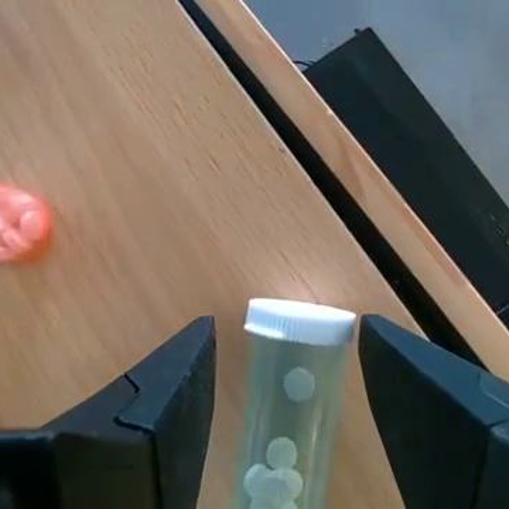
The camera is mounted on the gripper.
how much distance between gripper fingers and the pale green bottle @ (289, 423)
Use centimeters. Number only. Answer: 2.4
